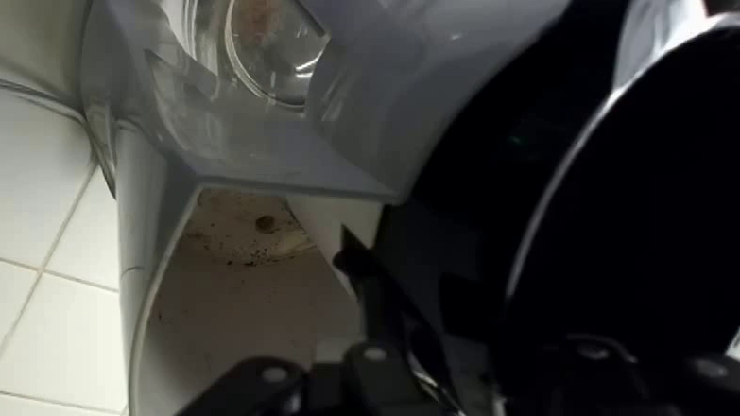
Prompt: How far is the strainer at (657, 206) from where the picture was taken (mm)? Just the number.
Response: 214

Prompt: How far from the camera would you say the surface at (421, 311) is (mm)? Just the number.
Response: 164

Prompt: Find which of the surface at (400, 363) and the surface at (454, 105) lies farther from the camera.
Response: surface at (454, 105)

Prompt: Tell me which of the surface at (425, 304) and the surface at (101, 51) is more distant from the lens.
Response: surface at (101, 51)

